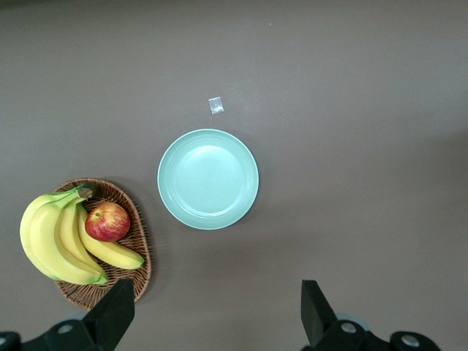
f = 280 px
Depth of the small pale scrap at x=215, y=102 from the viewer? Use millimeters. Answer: 561 mm.
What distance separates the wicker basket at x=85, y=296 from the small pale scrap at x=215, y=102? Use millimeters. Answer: 476 mm.
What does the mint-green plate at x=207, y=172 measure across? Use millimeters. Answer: 197 mm.
